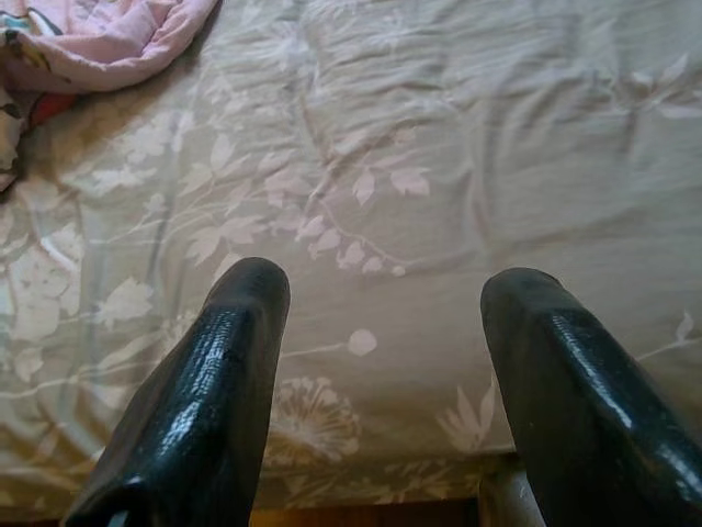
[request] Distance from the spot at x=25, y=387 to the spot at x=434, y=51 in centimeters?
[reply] About 48.7 cm.
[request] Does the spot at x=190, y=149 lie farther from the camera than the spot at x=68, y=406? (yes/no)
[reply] Yes.
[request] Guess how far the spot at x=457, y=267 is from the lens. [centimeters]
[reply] About 33.9 cm.
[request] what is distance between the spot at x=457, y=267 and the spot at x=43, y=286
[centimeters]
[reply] About 36.7 cm.
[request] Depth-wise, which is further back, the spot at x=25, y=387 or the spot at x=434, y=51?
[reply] The spot at x=434, y=51.
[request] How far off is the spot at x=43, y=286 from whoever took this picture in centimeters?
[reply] About 39.7 cm.
